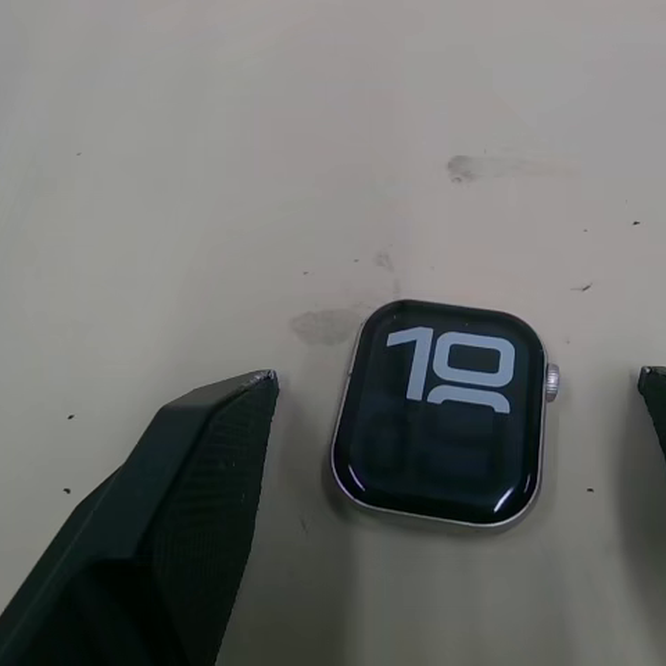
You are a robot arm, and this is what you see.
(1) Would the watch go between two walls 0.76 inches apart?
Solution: No.
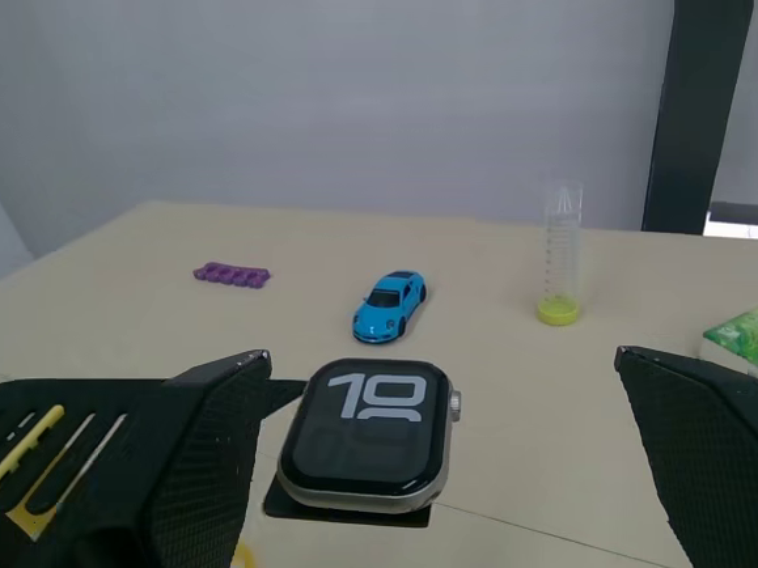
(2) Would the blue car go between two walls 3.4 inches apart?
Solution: Yes.
